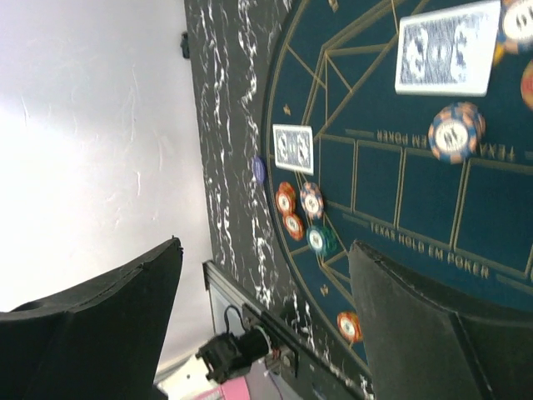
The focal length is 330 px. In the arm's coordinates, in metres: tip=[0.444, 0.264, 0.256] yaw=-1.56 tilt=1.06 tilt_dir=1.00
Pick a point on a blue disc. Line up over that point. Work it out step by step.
Blue disc: at (259, 170)
Going straight down, the gripper lands at: (494, 172)
Error right in the picture ≈ -0.350 m
Error up in the picture ≈ -0.076 m
Picture right, in the arm's axes = (cos(yaw), sin(yaw)) = (cos(-1.56), sin(-1.56)) = (0.011, -1.000)
Picture up, in the arm's axes = (-sin(yaw), cos(yaw)) = (1.000, 0.011)
Move = error right × picture right + error up × picture up = -0.350 × (0.011, -1.000) + (-0.076) × (1.000, 0.011) = (-0.080, 0.349) m
Target = tip + move = (0.444, 0.264) + (-0.080, 0.349) = (0.364, 0.613) m
Distance to move = √((-0.080)² + 0.349²) = 0.358 m
Lined up before moving (within 0.02 m)? 0.358 ≥ 0.02, so no
